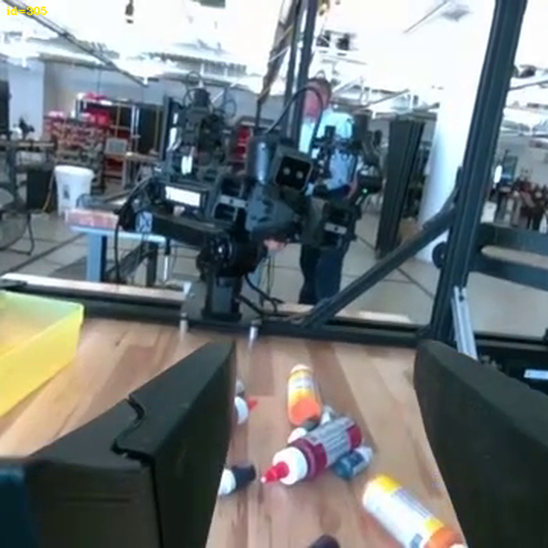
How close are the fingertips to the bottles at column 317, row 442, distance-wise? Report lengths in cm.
36
